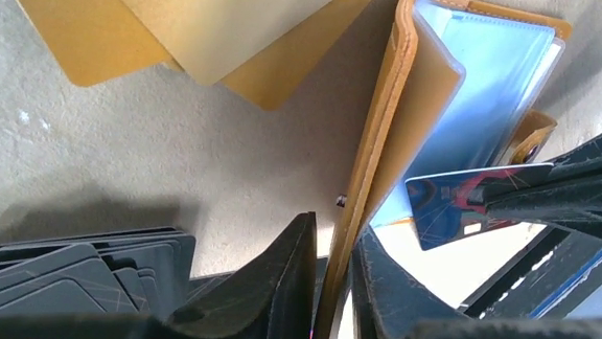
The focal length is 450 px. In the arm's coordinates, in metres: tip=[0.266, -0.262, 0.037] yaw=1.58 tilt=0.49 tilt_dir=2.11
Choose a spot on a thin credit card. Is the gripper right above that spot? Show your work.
Thin credit card: at (448, 211)
Going straight down, the gripper lands at: (302, 173)
Error right in the picture ≈ 0.062 m
Error up in the picture ≈ -0.032 m
Picture right, in the arm's axes = (cos(yaw), sin(yaw)) = (cos(1.58), sin(1.58)) = (-0.009, 1.000)
Picture up, in the arm's axes = (-sin(yaw), cos(yaw)) = (-1.000, -0.009)
Move = error right × picture right + error up × picture up = 0.062 × (-0.009, 1.000) + (-0.032) × (-1.000, -0.009) = (0.031, 0.062) m
Goal = tip + move = (0.266, -0.262) + (0.031, 0.062) = (0.297, -0.200) m
Distance to move = √(0.031² + 0.062²) = 0.069 m
Lined up (within 0.02 m)? 0.069 ≥ 0.02, so no
